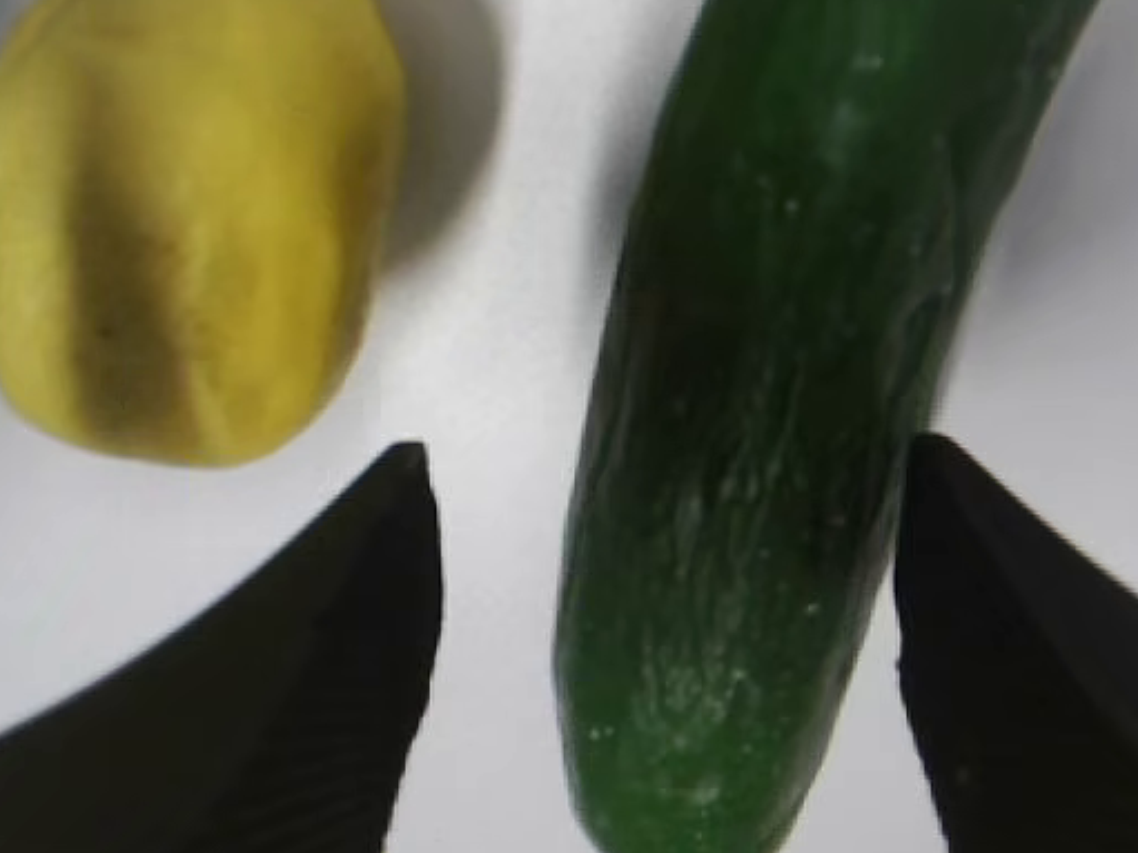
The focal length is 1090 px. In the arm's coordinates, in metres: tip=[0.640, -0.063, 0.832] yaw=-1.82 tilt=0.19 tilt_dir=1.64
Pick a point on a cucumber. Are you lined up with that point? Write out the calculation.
Cucumber: at (834, 281)
Going straight down, the gripper lands at: (660, 514)
Gap right in the picture ~ 0.017 m
Gap up in the picture ~ 0.031 m
Picture right, in the arm's axes = (cos(yaw), sin(yaw)) = (cos(-1.82), sin(-1.82)) = (-0.247, -0.969)
Picture up, in the arm's axes = (-sin(yaw), cos(yaw)) = (0.969, -0.247)
Move = gap right * picture right + gap up * picture up = 0.017 * (-0.247, -0.969) + 0.031 * (0.969, -0.247) = (0.026, -0.024) m
Goal = tip + move = (0.640, -0.063) + (0.026, -0.024) = (0.666, -0.087) m
Length of the move = sqrt(0.026**2 + (-0.024)**2) = 0.035 m
Lined up (within 0.02 m)? 0.035 >= 0.02, so no
